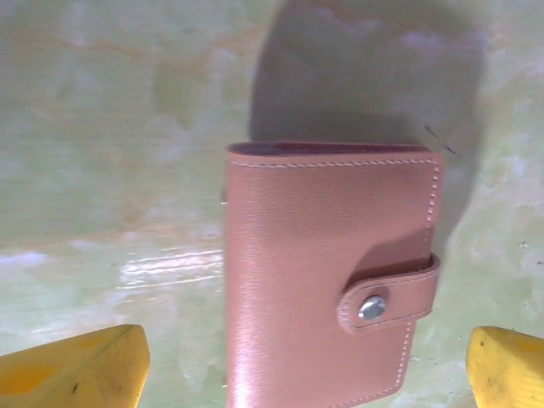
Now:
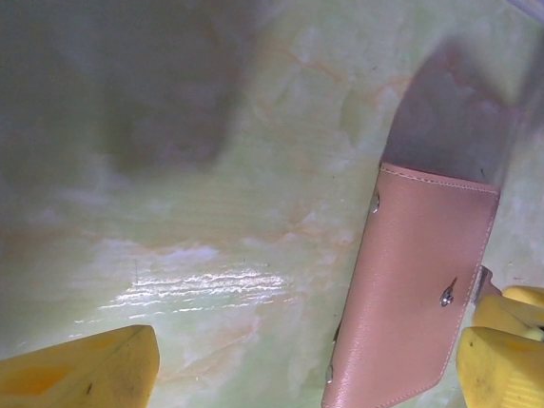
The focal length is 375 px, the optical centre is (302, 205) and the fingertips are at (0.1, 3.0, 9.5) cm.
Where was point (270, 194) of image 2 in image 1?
[88, 195]
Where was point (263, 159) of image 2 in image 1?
[66, 160]
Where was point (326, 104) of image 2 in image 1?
[129, 87]
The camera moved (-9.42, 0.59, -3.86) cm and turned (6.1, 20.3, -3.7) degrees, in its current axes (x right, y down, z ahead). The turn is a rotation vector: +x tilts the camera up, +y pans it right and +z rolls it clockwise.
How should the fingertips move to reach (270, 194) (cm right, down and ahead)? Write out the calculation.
In image 1: (88, 195)
Lens distortion: small
Corrected for the turn = (88, 195) rotated by (-6.1, -20.3, 3.7) degrees = (-145, 215)
Shift in x = -145 - 270 = -415 px
Pixels from centre = -145 - 302 = -447 px
Depth = (focal length · move right - pixels from centre · move ahead) / shift = (375 · (-9.42) - (-447) · (-3.86)) / (-415) = (-3532.5 - 1725.42) / (-415) = -5257.92 / (-415) = 12.7 cm
Right of the camera = (x - centre x) · depth / focal length = (270 - 302) · 12.7 / 375 = -1.1 cm
Down from the camera = (y - centre y) · depth / focal length = (194 - 205) · 12.7 / 375 = -0.4 cm
Offset = (right, down, depth) - fingertips = (-1.1, -0.4, 12.7) - (0.1, 3.0, 9.5) = (-1.2, -3.4, 3.2) cm
If I closed now, would that point be between the fingertips? no
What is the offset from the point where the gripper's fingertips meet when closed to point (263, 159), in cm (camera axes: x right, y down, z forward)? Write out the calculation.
In image 1: (66, 160)
Lens distortion: small
Corrected for the turn = (66, 160) rotated by (-6.1, -20.3, 3.7) degrees = (-177, 165)
Shift in x = -177 - 263 = -440 px
Pixels from centre = -177 - 302 = -479 px
Depth = (focal length · move right - pixels from centre · move ahead) / shift = (375 · (-9.42) - (-479) · (-3.86)) / (-440) = (-3532.5 - 1848.94) / (-440) = -5381.44 / (-440) = 12.2 cm
Right of the camera = (x - centre x) · depth / focal length = (263 - 302) · 12.2 / 375 = -1.3 cm
Down from the camera = (y - centre y) · depth / focal length = (159 - 205) · 12.2 / 375 = -1.5 cm
Offset = (right, down, depth) - fingertips = (-1.3, -1.5, 12.2) - (0.1, 3.0, 9.5) = (-1.4, -4.5, 2.7) cm
If I closed now, would that point be between the fingertips? no
